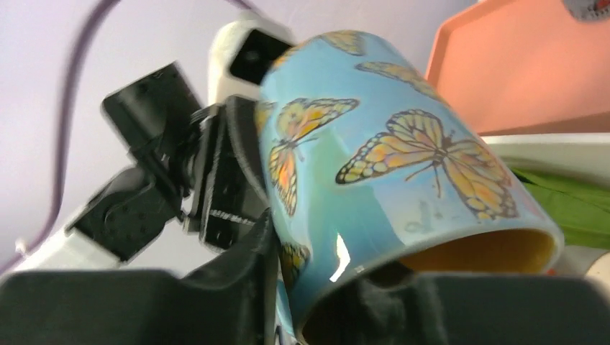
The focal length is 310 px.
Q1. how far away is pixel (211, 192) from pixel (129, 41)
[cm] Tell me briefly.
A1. The vector from pixel (129, 41) to pixel (211, 192) has a length of 41.5 cm.

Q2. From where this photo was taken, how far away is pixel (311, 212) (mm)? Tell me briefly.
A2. Pixel (311, 212) is at a depth of 95 mm.

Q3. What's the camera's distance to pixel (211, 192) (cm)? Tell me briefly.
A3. The distance from the camera to pixel (211, 192) is 19.7 cm.

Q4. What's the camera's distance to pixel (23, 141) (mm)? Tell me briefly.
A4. The estimated depth of pixel (23, 141) from the camera is 505 mm.

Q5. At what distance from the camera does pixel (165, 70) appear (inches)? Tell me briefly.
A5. From the viewpoint of this photo, pixel (165, 70) is 9.7 in away.

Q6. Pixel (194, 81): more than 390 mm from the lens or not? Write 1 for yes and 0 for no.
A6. 1

